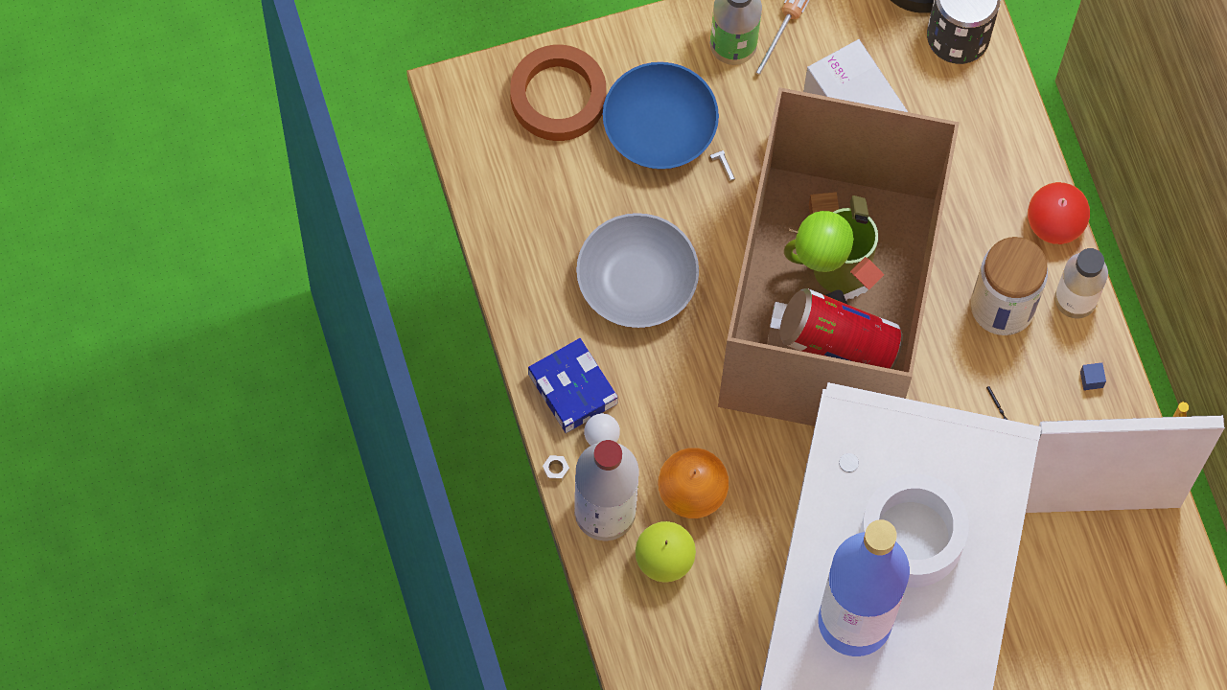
Seen from the camera, the surface at (844, 255) lies at a depth of 4.00 m.
The camera is separated from the surface at (1204, 491) by 4.74 m.
The additional distance from the camera to the surface at (258, 622), beyond the surface at (1036, 505), is 0.62 m.
In camera coordinates, the bottle seen at (1081, 284) has a depth of 4.06 m.
Measured from the camera, the surface at (196, 86) is 4.91 m away.
The photo places the surface at (8, 553) at a depth of 4.68 m.
By my estimate, the surface at (240, 508) is 4.71 m from the camera.
